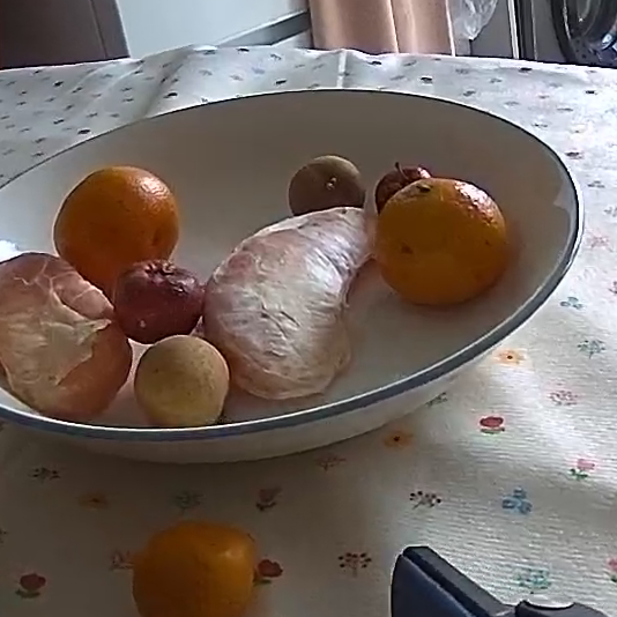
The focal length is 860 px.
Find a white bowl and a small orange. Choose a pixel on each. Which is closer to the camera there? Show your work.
White bowl: pixel (227, 158), depth ~ 33.6 cm
Small orange: pixel (445, 247), depth ~ 23.7 cm
Comparison: 23.7 < 33.6
Closer to the camera: small orange
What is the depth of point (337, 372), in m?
0.24
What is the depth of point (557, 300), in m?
0.25
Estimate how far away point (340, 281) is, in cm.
26.0
